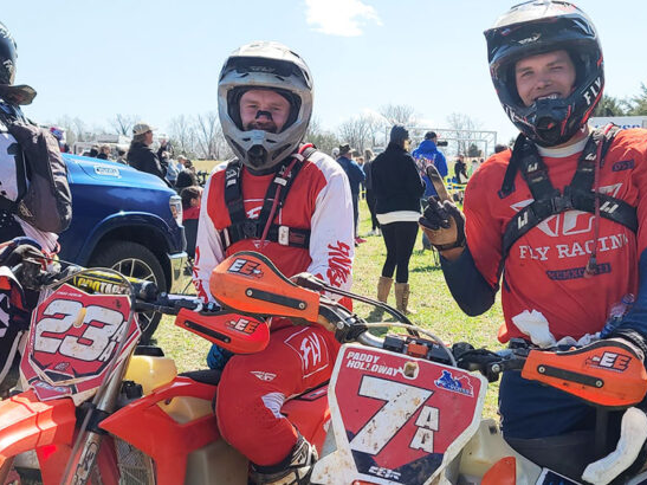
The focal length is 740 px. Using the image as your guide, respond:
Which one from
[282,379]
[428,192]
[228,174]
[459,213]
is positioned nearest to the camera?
[459,213]

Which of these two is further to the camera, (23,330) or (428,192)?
(428,192)

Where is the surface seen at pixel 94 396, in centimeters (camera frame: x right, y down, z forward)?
(-73, 49, 234)

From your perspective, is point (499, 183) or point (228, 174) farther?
point (228, 174)

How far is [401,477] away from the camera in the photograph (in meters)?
1.72

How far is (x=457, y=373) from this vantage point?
179 cm

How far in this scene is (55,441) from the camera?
221cm

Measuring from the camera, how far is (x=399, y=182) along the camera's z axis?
846 cm

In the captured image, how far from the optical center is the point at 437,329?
27.1 ft

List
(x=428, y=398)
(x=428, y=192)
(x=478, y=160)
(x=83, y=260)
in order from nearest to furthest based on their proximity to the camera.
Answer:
(x=428, y=398) → (x=83, y=260) → (x=428, y=192) → (x=478, y=160)

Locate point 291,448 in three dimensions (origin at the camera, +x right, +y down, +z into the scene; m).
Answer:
(-0.11, 0.73, 2.61)

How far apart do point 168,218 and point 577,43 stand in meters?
4.87

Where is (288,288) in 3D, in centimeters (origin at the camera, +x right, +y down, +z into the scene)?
(-9, 12, 188)

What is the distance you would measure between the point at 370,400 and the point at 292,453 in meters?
0.92

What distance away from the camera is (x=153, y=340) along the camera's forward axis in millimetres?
6895

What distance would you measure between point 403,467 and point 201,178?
25109mm

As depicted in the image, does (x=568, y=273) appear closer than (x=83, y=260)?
Yes

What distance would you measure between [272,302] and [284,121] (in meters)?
1.47

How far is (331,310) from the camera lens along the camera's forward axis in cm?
196

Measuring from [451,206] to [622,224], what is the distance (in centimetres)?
55

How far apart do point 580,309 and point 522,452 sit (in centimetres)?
51

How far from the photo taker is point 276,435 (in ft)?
8.37

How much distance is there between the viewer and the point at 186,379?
9.00 feet
